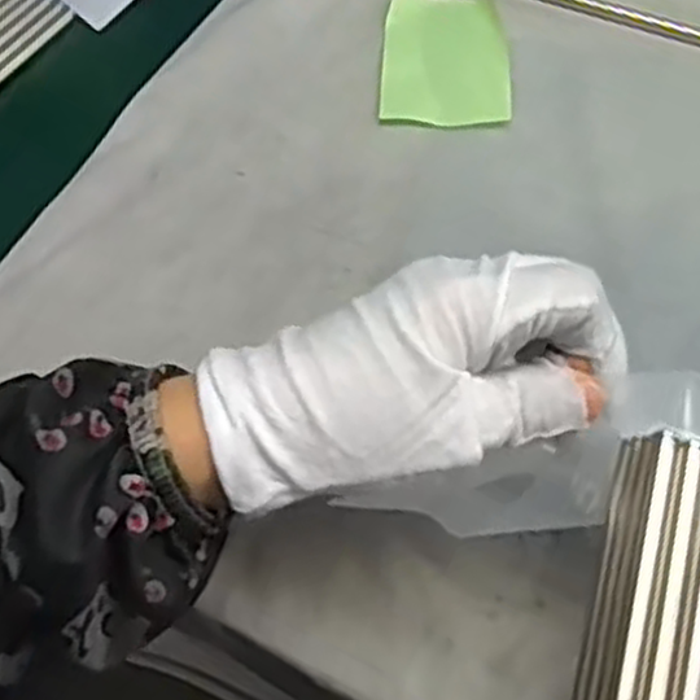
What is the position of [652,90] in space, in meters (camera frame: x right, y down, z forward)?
(0.146, -0.125, 0.439)

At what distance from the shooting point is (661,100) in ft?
1.427

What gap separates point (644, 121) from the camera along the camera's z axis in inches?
17.01

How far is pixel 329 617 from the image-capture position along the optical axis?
342 millimetres

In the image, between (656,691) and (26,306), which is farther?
(26,306)

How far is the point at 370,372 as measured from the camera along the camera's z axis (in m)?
0.252

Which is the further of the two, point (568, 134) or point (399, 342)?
point (568, 134)

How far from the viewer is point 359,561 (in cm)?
35.1

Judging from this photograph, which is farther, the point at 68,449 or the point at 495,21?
the point at 495,21

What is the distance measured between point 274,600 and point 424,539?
0.188 ft

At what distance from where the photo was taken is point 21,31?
51.8 centimetres

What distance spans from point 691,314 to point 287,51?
24.7cm

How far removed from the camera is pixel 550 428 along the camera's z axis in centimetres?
27.3

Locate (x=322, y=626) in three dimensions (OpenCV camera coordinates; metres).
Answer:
(-0.009, 0.095, 0.341)

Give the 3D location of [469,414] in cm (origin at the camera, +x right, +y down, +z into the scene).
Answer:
(3.3, 1.7, 25.6)

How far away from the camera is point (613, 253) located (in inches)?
15.83

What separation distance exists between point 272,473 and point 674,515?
112mm

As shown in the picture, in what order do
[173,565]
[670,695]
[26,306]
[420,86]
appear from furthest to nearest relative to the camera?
1. [420,86]
2. [26,306]
3. [173,565]
4. [670,695]

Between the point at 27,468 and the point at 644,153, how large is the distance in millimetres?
302

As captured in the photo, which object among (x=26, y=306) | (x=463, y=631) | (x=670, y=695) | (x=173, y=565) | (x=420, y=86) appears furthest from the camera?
(x=420, y=86)

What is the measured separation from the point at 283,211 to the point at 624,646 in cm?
25.1

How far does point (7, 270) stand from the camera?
428mm

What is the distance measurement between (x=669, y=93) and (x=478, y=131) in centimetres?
9.3
